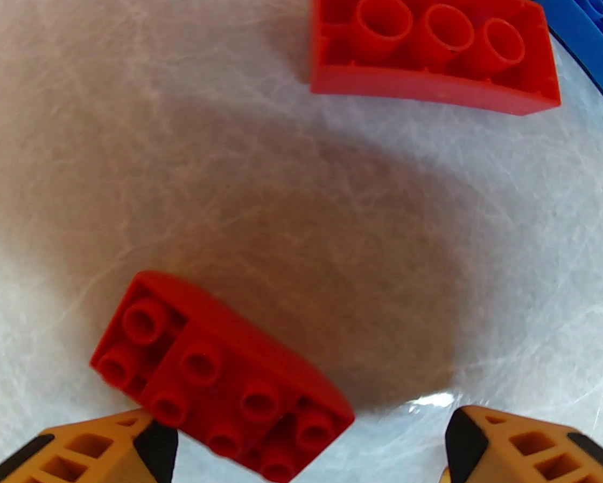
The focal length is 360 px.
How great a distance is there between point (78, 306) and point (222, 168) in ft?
0.206

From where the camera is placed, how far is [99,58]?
0.085 m

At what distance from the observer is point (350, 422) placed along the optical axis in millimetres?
80

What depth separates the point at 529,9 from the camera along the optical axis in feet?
0.216

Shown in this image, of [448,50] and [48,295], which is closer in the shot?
[448,50]

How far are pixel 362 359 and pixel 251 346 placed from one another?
0.119ft

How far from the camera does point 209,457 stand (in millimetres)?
103

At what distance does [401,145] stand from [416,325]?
0.051 m

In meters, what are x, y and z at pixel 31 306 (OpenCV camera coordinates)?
(-0.092, 0.022, 0.094)

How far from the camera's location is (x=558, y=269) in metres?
0.100

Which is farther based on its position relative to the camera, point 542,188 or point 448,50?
point 542,188

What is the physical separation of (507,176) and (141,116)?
108 millimetres

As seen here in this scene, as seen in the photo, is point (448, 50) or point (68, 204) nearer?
point (448, 50)

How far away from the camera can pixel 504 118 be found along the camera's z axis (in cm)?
9.2

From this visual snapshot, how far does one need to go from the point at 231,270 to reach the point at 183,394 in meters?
0.035

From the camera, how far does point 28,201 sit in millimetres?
90

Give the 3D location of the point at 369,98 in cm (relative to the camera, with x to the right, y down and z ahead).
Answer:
(1.8, -3.8, 9.0)

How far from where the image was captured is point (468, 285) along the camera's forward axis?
0.323ft

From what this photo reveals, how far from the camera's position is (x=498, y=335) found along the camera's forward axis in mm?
101

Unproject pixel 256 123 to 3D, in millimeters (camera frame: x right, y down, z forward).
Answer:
(-12, -31, 90)

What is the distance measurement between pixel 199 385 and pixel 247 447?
2.3 centimetres
